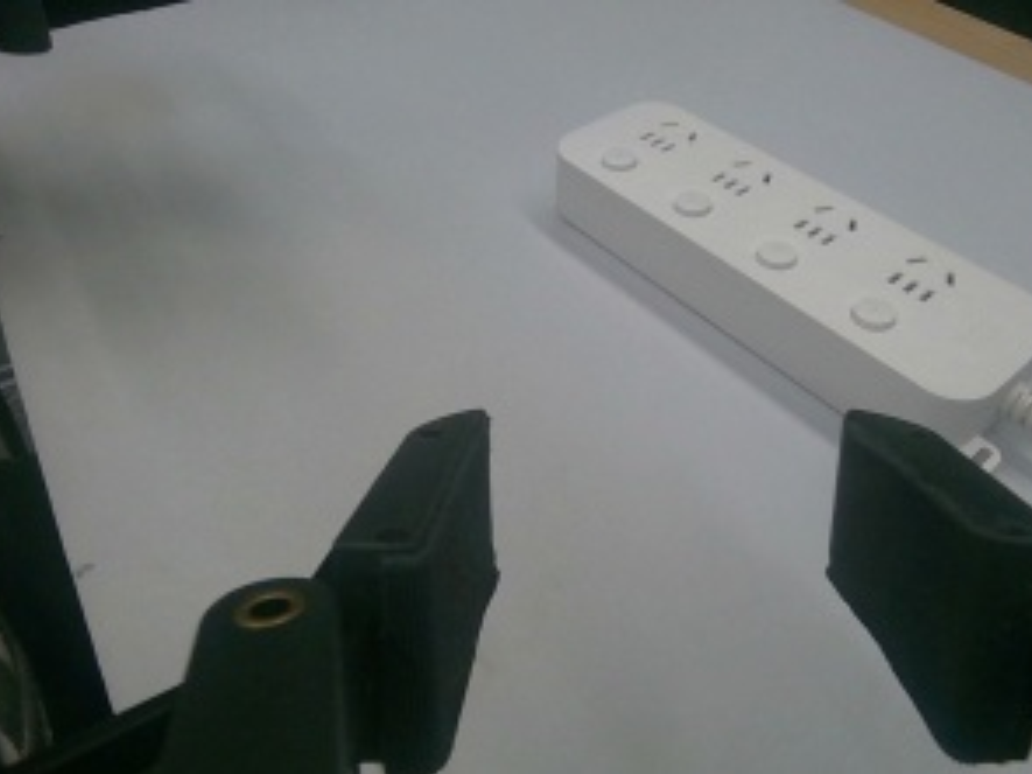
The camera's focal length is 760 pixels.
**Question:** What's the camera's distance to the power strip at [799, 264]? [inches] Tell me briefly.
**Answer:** Relative to the camera, the power strip at [799, 264] sits at a depth of 10.6in.

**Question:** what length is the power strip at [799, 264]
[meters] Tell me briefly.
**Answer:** End to end, the power strip at [799, 264] spans about 0.193m.

